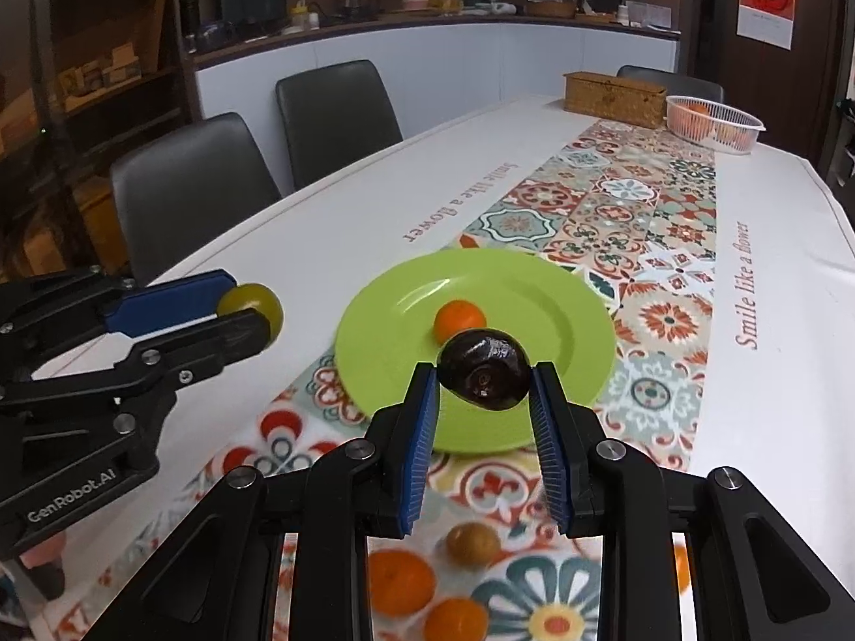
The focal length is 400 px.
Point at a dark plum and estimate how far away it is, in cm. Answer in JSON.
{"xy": [483, 364], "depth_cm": 11.5}
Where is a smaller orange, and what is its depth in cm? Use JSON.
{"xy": [458, 315], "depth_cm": 30.3}
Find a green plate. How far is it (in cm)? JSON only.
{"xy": [527, 297], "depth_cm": 36.0}
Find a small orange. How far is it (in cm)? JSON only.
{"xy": [400, 576], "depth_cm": 15.0}
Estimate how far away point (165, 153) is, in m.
0.647
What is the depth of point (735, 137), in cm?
74.4
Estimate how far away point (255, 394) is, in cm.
27.4
